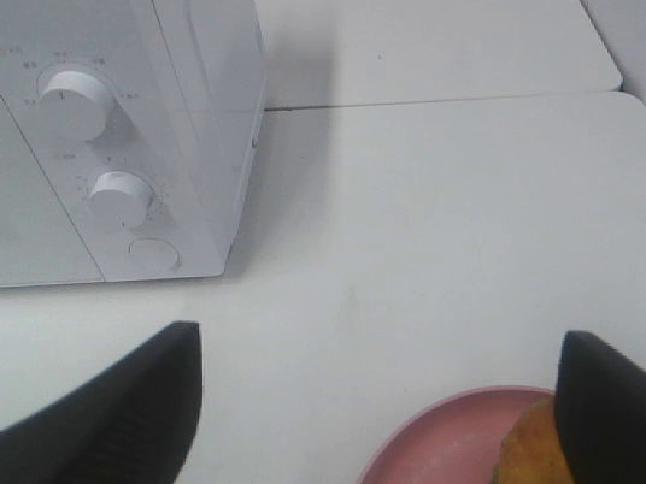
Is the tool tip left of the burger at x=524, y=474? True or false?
True.
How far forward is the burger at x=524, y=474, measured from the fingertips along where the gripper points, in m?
0.118 meters.
